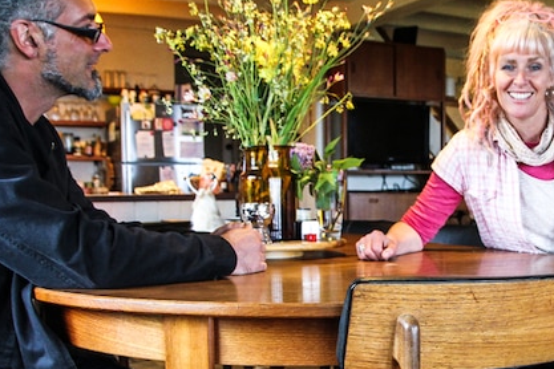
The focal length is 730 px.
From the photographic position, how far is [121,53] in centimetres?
884

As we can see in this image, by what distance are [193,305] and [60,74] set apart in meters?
0.67

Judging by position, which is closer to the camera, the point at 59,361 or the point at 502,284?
the point at 502,284

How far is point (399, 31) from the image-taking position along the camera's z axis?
7.82 metres

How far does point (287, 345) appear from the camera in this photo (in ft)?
3.84

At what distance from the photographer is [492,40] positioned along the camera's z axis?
191 cm

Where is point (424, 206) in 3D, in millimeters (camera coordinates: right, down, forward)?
(414, 60, 2013)

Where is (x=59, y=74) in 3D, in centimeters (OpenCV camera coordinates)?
(-43, -21, 157)

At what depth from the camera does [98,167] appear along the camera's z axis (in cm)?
837

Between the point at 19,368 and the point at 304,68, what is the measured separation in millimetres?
1171

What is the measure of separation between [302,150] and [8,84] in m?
0.85

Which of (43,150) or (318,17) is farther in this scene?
(318,17)

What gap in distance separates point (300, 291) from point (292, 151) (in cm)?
91

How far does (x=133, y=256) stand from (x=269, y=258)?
0.61m

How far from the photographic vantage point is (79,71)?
1.60 metres

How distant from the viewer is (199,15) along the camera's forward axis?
214 centimetres

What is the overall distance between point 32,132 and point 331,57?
36.7 inches

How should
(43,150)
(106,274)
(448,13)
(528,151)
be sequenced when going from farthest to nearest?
(448,13)
(528,151)
(43,150)
(106,274)

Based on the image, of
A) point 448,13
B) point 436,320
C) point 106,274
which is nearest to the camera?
point 436,320

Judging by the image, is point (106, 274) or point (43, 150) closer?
point (106, 274)

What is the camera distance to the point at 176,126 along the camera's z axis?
272 inches

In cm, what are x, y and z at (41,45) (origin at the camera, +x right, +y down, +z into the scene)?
(-45, -26, 154)

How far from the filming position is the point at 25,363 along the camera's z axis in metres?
1.35
